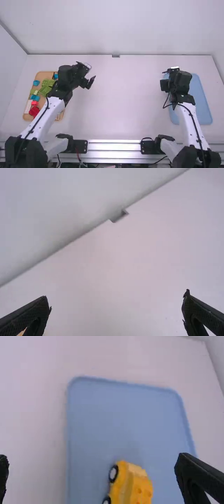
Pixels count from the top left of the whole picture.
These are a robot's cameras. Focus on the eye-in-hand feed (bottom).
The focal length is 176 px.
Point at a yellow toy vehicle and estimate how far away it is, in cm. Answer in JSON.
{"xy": [130, 487], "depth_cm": 24.3}
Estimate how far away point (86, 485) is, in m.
0.280
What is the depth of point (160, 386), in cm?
42.3
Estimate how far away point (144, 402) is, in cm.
38.6
